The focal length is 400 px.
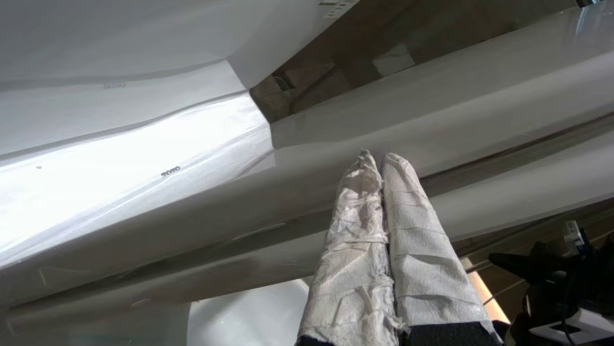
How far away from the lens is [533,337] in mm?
606

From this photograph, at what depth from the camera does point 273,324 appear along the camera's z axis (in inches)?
22.53

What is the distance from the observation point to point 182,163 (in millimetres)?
401

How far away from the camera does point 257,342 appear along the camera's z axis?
563 mm

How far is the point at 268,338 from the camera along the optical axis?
0.568m

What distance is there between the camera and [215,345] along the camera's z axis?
0.547m
